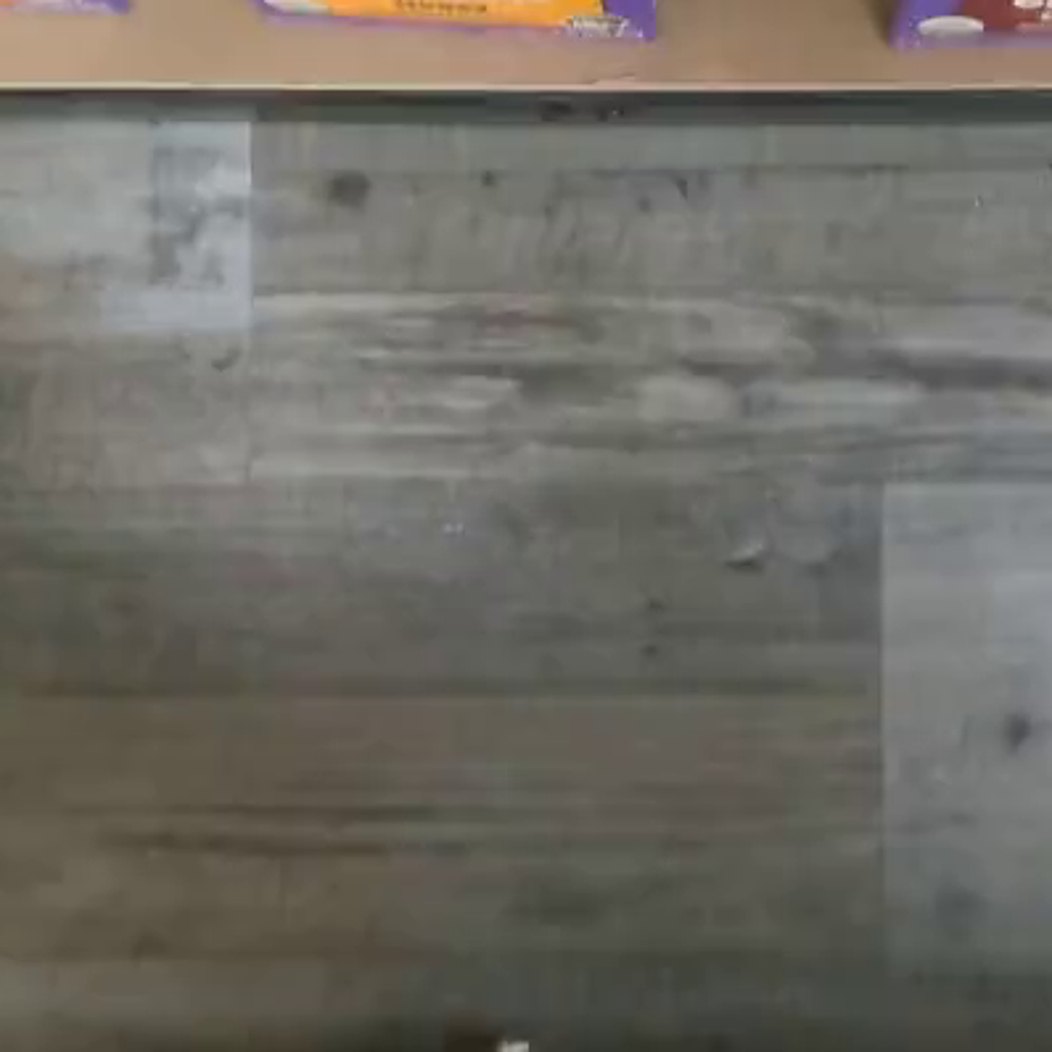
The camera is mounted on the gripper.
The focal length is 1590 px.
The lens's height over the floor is 62.1 centimeters.
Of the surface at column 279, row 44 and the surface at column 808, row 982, the surface at column 279, row 44 is higher.
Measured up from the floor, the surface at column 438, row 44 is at 6.9 centimeters.
